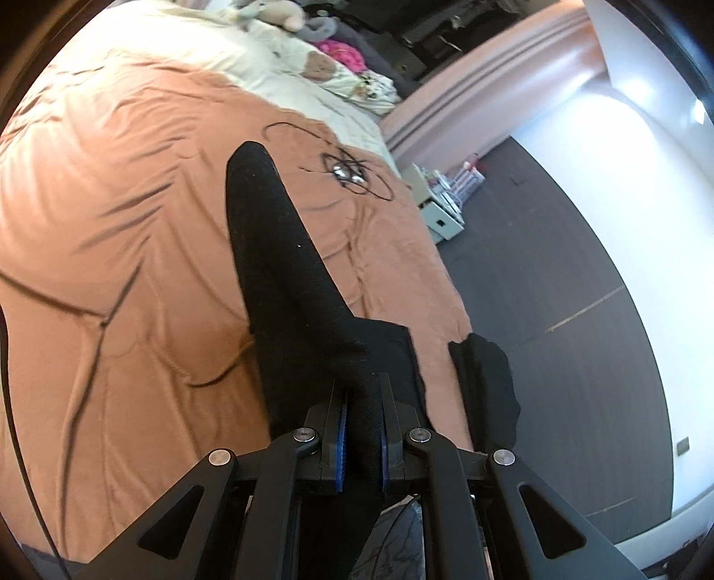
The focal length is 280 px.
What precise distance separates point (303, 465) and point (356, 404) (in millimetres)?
36

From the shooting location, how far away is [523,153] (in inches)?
55.90

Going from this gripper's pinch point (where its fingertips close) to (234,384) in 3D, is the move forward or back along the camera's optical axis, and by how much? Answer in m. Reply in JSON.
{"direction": "forward", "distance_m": 0.158}

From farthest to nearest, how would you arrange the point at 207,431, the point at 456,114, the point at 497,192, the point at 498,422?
the point at 497,192 → the point at 456,114 → the point at 498,422 → the point at 207,431

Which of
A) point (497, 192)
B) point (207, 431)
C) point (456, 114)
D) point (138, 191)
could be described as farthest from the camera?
point (497, 192)

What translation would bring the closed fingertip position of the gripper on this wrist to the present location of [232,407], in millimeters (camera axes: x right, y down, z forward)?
(-135, 76, 144)

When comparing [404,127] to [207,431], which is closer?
[207,431]

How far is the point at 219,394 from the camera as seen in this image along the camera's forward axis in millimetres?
271

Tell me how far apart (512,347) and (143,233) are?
166.4 cm

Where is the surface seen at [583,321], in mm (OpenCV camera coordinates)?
(1224, 71, 1112)

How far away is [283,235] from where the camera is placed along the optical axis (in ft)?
0.377

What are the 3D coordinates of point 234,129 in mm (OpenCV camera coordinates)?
(-275, -408, 498)

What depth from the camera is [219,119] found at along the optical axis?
1.576ft

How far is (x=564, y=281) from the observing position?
122.1 cm

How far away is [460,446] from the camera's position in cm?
52.6

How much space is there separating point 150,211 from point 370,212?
0.515 m

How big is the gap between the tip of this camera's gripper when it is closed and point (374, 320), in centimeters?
35.3

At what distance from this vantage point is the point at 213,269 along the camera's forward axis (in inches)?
13.23

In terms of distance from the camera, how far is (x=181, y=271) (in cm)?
30.4

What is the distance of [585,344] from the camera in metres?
1.085

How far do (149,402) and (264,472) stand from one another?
24.5 cm

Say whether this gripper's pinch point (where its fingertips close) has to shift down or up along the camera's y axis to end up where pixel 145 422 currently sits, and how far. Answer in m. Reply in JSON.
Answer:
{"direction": "down", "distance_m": 0.078}

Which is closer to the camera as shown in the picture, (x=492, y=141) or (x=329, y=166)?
(x=329, y=166)

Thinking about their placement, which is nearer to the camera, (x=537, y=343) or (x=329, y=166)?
(x=329, y=166)

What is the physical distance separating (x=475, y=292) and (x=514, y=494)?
173.9 centimetres

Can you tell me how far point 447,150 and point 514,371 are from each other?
1.429m

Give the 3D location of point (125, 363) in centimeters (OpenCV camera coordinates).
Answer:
(-23.7, 5.7, 21.0)
